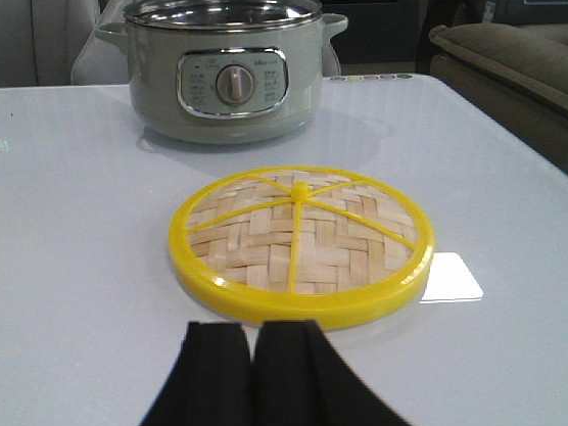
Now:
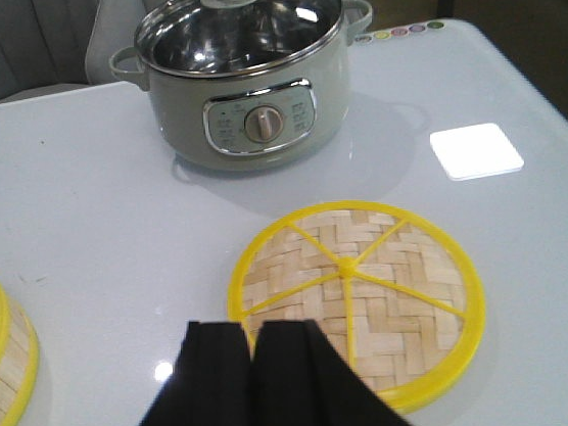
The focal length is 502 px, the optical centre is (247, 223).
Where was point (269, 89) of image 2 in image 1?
[244, 49]
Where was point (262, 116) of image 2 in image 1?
[234, 75]
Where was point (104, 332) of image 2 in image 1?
[31, 246]
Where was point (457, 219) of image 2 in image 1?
[413, 194]
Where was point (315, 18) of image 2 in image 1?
[292, 15]
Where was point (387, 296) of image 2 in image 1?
[337, 220]
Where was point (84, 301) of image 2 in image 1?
[16, 223]
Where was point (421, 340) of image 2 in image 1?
[368, 258]
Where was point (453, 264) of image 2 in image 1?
[406, 211]
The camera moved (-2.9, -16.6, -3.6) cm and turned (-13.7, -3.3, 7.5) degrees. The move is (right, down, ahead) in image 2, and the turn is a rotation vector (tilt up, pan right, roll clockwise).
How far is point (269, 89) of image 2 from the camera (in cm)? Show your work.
In image 1: (244, 49)
Lens distortion: small
Corrected for the turn = (244, 49) rotated by (13.7, 3.3, -7.5) degrees = (240, -100)
Parallax in y = -100 - 89 = -189 px
Pixels from centre = -100 - 223 = -323 px
Depth = (focal length * move down - pixels from centre * move ahead) / parallax = (502 * (-16.6) - (-323) * (-3.6)) / (-189) = (-8333.2 - 1162.8) / (-189) = -9496 / (-189) = 50.2 cm
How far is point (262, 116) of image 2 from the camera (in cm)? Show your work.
In image 1: (234, 75)
Lens distortion: small
Corrected for the turn = (234, 75) rotated by (13.7, 3.3, -7.5) degrees = (233, -66)
Parallax in y = -66 - 116 = -182 px
Pixels from centre = -66 - 223 = -289 px
Depth = (focal length * move down - pixels from centre * move ahead) / parallax = (502 * (-16.6) - (-289) * (-3.6)) / (-182) = (-8333.2 - 1040.4) / (-182) = -9373.6 / (-182) = 51.5 cm
